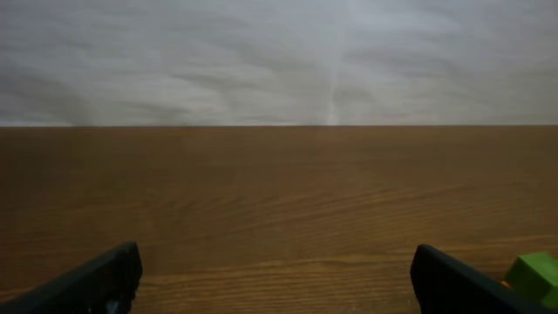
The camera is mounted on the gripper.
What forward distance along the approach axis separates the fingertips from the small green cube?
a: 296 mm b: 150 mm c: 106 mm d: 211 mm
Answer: c
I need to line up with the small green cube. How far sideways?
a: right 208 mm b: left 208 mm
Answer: a
